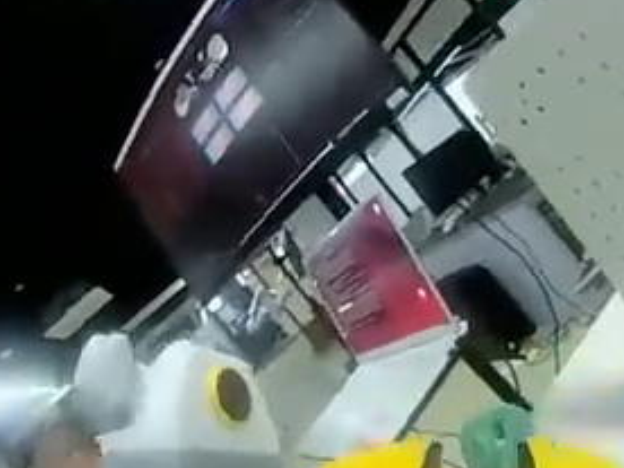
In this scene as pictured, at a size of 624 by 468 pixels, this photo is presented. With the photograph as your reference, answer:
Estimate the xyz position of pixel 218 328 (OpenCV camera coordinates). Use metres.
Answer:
(-1.076, 1.022, 5.168)

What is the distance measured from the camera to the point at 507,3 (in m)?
3.339

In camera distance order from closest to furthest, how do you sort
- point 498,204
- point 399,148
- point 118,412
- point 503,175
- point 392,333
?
point 118,412, point 392,333, point 498,204, point 503,175, point 399,148

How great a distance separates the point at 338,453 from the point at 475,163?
257.4 centimetres

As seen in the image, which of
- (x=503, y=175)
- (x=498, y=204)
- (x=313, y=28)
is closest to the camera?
(x=313, y=28)

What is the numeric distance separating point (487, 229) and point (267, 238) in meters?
1.806

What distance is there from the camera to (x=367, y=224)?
758mm

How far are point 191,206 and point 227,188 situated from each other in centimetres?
11.0

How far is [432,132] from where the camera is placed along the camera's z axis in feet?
16.160

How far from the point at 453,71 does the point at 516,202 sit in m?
2.443

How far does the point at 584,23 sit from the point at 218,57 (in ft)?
1.913

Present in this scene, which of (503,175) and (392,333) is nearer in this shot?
(392,333)

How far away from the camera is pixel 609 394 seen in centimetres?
44.1

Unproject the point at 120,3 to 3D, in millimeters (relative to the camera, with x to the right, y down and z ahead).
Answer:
(-1180, -1225, 2341)

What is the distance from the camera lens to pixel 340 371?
4.315 meters

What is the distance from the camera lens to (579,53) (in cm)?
28.2

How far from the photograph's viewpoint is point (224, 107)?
742mm

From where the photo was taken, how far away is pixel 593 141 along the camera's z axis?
31.7 centimetres

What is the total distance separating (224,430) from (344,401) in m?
0.719

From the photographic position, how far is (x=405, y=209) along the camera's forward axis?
5.638 m

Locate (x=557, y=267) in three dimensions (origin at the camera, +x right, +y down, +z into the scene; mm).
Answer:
(1291, 192, 2297)

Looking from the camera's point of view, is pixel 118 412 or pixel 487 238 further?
pixel 487 238

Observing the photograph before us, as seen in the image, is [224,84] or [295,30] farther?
[224,84]
